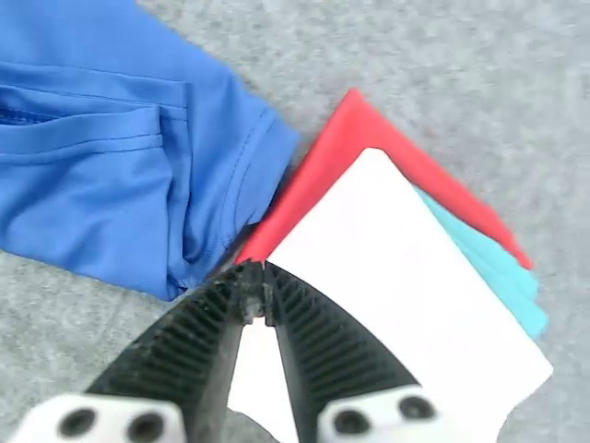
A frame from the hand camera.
> i need the depth for the blue shirt seen at column 92, row 156
20.5 centimeters
> i need the depth for the teal shirt seen at column 499, row 277
24.9 centimeters
> i need the depth for the red shirt seen at column 323, row 175
23.8 centimeters
> i need the depth for the spot at column 476, row 47
26.9 centimeters
> i need the depth for the spot at column 98, row 261
20.9 centimeters
